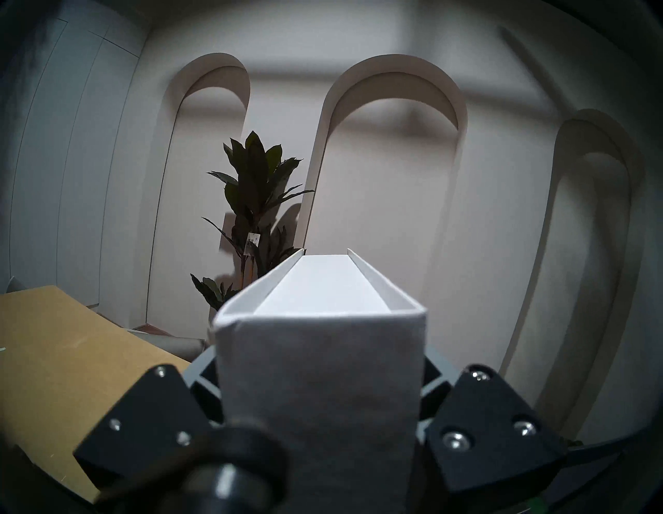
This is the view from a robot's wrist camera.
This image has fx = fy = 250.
The range offset of the spot at pixel <498, 175> beyond the thick white book at <319, 388> is 1.14 meters.
In the real scene, the thick white book at <319, 388> and the spot at pixel <103, 182> are separated by 2.57 meters, point to point.
The spot at pixel <180, 33> appears at a camera distance of 1.60 meters.
The spot at pixel <290, 90> appears at a camera distance of 1.43 meters.
The spot at pixel <180, 33> lies at a distance from the spot at pixel <129, 243> of about 1.73 meters.
In the real scene, the spot at pixel <374, 264> and the spot at pixel <562, 211> are separated by 1.19 meters, point to point.
